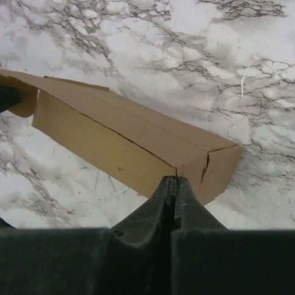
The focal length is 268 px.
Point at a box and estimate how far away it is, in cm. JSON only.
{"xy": [110, 138], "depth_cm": 20.4}
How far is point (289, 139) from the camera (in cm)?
25.4
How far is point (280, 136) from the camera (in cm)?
25.8
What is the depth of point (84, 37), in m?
0.342
